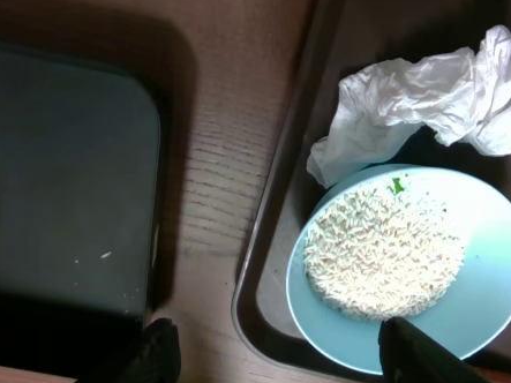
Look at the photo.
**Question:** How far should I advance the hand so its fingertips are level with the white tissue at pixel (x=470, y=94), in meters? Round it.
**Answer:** The white tissue at pixel (x=470, y=94): 0.09 m.

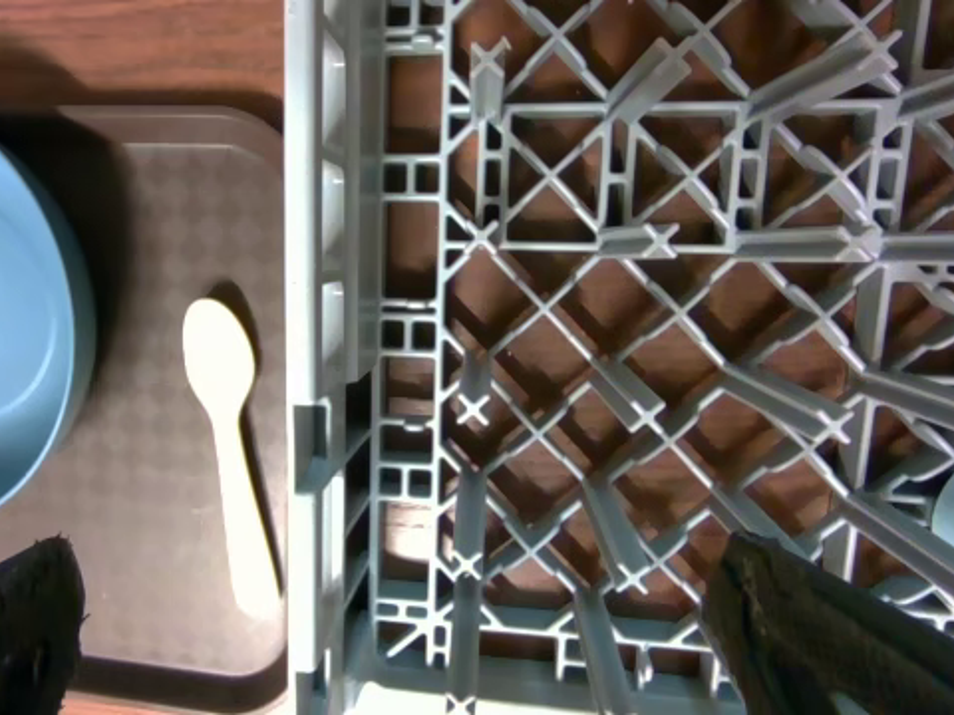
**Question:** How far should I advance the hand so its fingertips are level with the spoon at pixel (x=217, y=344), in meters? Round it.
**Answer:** The spoon at pixel (x=217, y=344): 0.20 m.

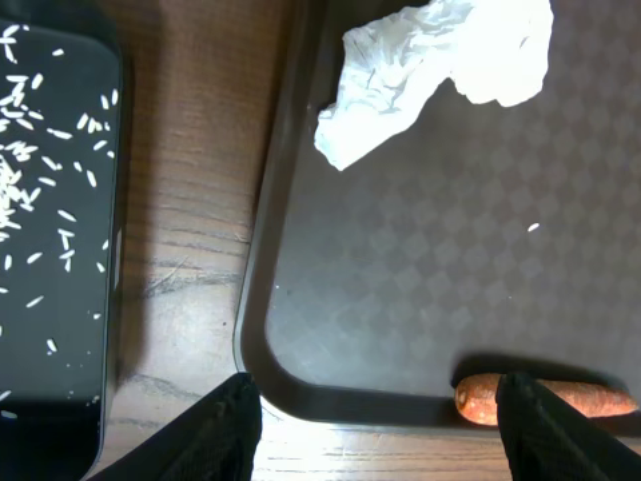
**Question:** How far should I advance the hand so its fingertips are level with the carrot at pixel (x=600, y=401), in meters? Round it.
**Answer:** The carrot at pixel (x=600, y=401): 0.12 m.

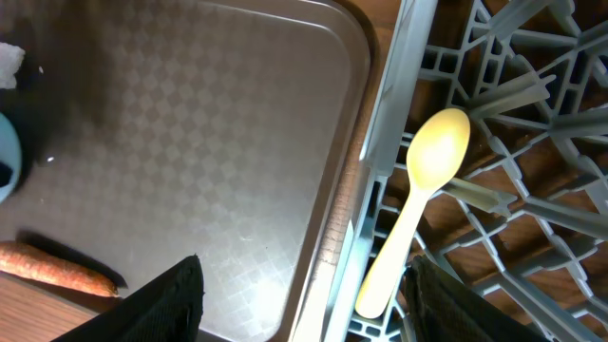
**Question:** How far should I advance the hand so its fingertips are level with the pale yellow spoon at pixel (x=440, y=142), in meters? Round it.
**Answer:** The pale yellow spoon at pixel (x=440, y=142): 0.10 m.

